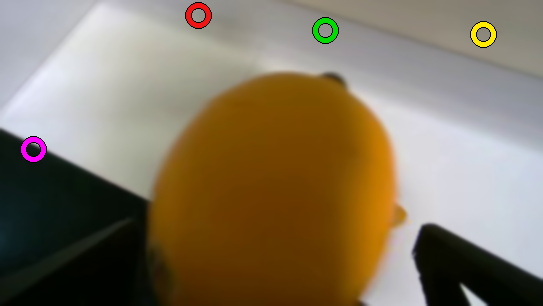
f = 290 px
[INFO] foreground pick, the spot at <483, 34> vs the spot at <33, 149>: The spot at <483, 34>
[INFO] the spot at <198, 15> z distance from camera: 25.1 centimeters
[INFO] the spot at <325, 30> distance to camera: 23.8 centimeters
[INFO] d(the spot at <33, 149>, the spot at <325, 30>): 27.0 centimeters
